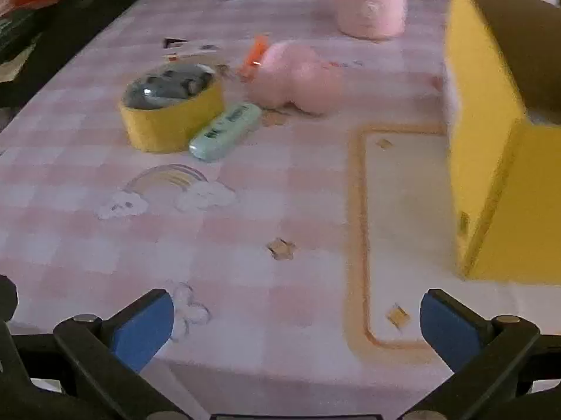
Would shoving the tape roll located at (155, 128) rightward bring it closer to the middle of the picture?
Yes
Does the left side of the frame lie nearer to the tape roll located at (155, 128) than the right side does?
Yes
After the wrist spins the camera 360 degrees about its viewing axis, where does the yellow cardboard box located at (550, 202) appear, right or left?
Right
